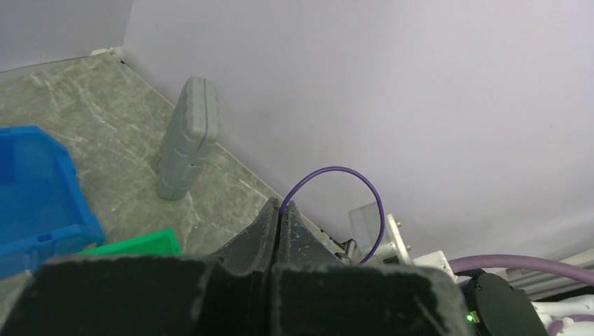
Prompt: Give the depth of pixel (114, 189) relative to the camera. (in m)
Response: It's roughly 0.497m from the lens.

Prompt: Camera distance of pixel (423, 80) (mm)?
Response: Roughly 507mm.

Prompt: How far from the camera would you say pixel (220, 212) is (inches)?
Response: 23.4in.

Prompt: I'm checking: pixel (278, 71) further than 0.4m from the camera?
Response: yes

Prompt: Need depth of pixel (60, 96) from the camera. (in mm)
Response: Depth: 529mm.

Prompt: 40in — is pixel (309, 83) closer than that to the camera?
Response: yes

